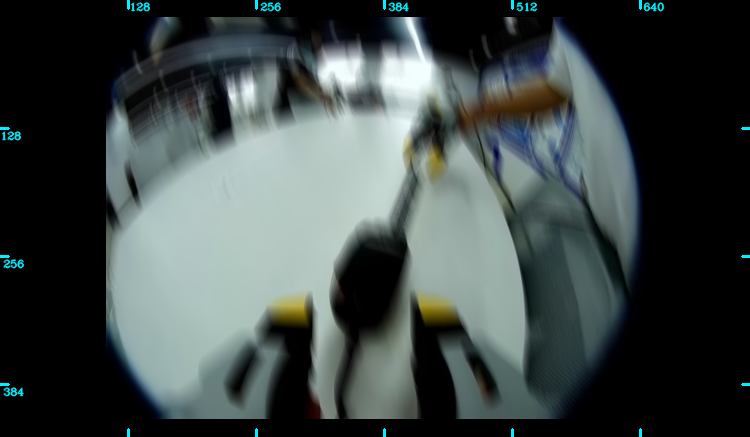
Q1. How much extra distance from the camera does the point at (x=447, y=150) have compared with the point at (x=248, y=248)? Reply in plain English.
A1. Around 124 millimeters, I think.

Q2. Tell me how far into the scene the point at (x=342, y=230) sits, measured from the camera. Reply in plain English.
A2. 245 millimeters or so.

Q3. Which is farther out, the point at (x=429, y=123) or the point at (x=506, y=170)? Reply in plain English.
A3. The point at (x=506, y=170) sits farther back.

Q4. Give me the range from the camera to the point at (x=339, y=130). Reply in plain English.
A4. Around 673 millimeters.

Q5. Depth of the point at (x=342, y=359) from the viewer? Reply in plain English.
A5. 122 millimeters, roughly.

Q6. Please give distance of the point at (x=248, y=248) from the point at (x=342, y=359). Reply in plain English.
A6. Roughly 184 millimeters in a straight line.

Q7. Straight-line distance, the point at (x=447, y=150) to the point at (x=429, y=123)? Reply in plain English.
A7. 70 millimeters

